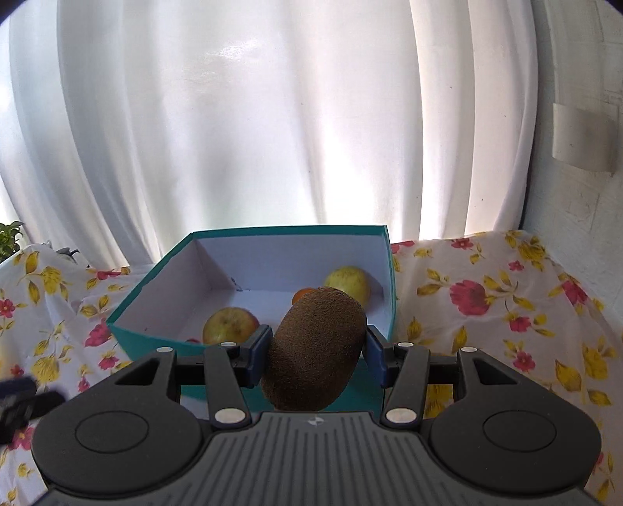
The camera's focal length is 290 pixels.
Operator: what depth is the spot at pixel (314, 206) at
Robot: around 482 millimeters
Operator: Am I right that the spot at pixel (133, 173) is closer to the camera than the spot at pixel (225, 38), or not?
Robot: no
Operator: How far off is the spot at pixel (176, 57) from whoever took this picture?
Robot: around 320 millimeters
Operator: What distance separates the spot at pixel (319, 274) from the camera?
Robot: around 404 millimeters
Operator: Depth of the spot at pixel (399, 21) from the viewer?
Robot: around 290 millimeters
Operator: The spot at pixel (134, 202) — depth?
Robot: around 463 millimeters
Operator: Can you measure the spot at pixel (133, 173) to the spot at pixel (176, 57)?
Robot: around 218 millimeters
